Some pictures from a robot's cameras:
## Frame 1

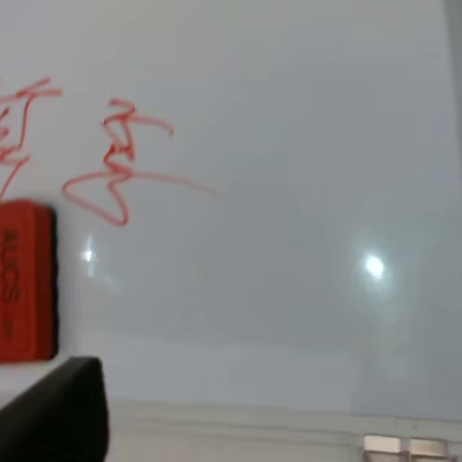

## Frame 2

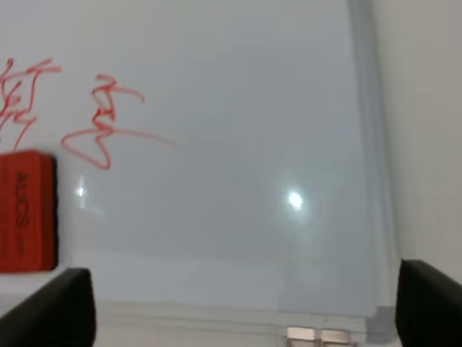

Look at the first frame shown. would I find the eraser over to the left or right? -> left
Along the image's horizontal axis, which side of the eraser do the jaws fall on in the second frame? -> right
